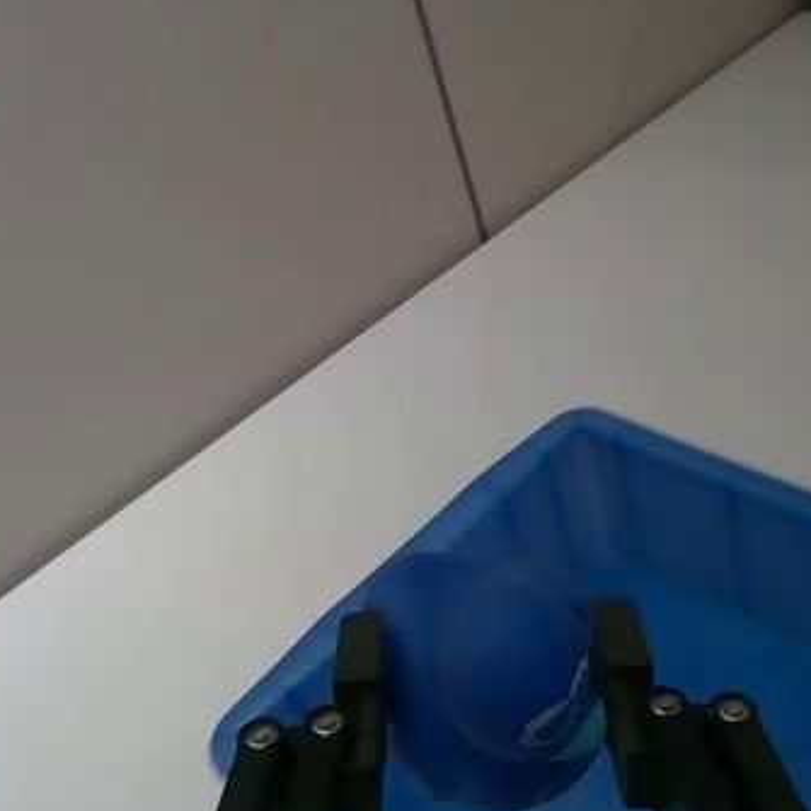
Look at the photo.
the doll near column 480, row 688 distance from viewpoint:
15 centimetres
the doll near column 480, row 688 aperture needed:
3 centimetres
